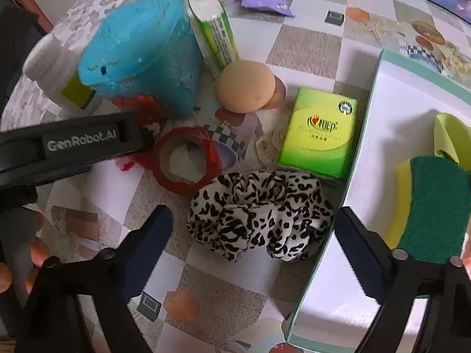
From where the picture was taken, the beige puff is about 7.1 inches away.
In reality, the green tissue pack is 1.8 inches wide.
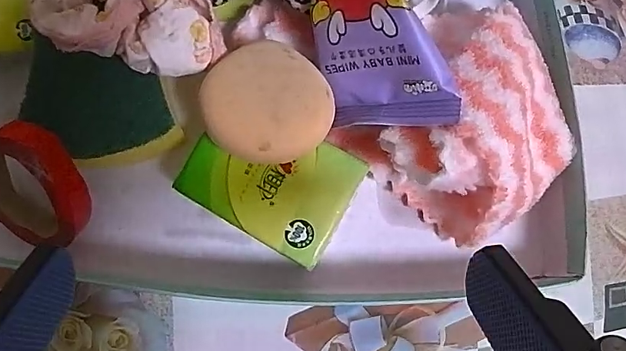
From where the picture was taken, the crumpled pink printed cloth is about 6.8 inches away.
